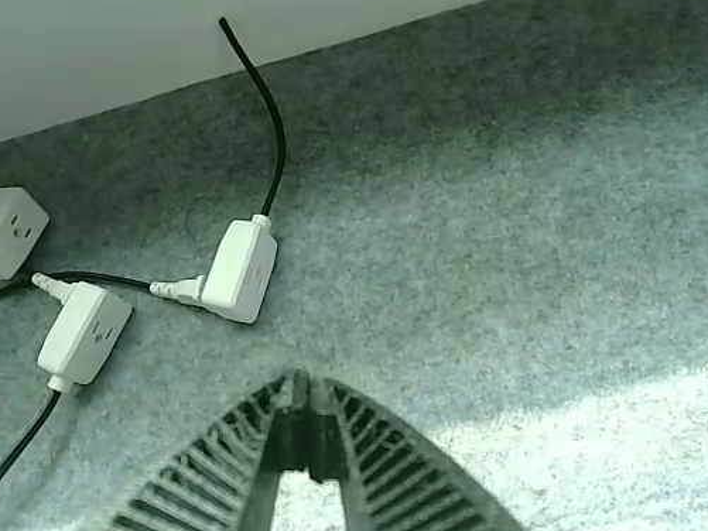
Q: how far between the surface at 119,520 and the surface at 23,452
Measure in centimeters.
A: They're about 29.2 centimeters apart.
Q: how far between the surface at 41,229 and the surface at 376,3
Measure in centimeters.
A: They're about 24.4 centimeters apart.
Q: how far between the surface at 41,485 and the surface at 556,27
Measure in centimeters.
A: They're about 38.4 centimeters apart.
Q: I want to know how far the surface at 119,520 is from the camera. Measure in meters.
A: Approximately 0.089 meters.
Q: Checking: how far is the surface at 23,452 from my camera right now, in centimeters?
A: 33.7 centimeters from the camera.
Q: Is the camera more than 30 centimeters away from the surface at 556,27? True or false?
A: true
